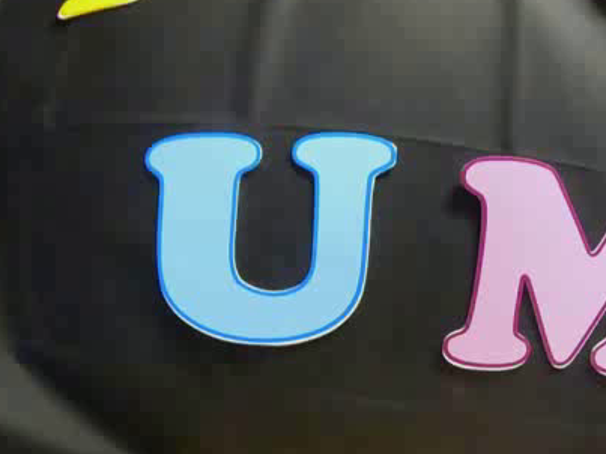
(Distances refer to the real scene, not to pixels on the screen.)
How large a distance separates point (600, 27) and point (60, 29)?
2.626 ft

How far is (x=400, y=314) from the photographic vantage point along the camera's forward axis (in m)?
0.574

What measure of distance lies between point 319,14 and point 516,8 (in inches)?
10.15

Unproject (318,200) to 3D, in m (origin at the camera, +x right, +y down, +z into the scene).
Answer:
(0.018, -0.037, 0.583)

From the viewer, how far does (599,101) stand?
1.722ft

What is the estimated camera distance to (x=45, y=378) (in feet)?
2.200

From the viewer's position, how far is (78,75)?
65.8cm

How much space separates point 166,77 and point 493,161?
44.7 cm

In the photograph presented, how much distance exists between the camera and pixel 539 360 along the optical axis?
539 mm

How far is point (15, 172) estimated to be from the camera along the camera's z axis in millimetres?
675

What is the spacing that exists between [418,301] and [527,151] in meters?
0.254

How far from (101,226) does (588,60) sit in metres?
0.706

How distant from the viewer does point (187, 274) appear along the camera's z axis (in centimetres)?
61.6

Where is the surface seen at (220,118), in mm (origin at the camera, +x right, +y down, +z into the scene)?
(-108, -165, 613)

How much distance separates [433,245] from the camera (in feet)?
1.856

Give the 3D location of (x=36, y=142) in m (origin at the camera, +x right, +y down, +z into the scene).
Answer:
(-0.412, -0.175, 0.669)

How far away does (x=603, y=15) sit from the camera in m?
0.523

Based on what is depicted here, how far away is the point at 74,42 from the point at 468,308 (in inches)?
29.13
